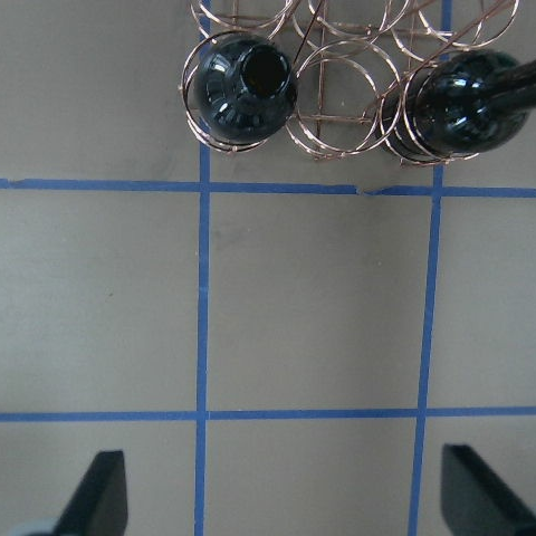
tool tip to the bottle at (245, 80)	181 mm
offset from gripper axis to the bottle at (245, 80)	10 mm left; 142 mm up
